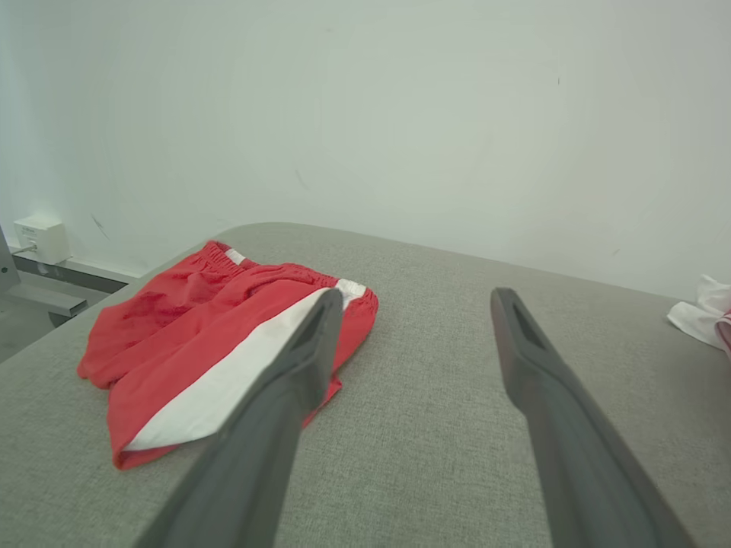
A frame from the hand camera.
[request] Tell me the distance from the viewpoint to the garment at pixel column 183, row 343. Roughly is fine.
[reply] approximately 24 centimeters
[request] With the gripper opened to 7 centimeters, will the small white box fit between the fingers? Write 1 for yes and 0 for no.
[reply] 0
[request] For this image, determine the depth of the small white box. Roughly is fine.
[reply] approximately 77 centimeters
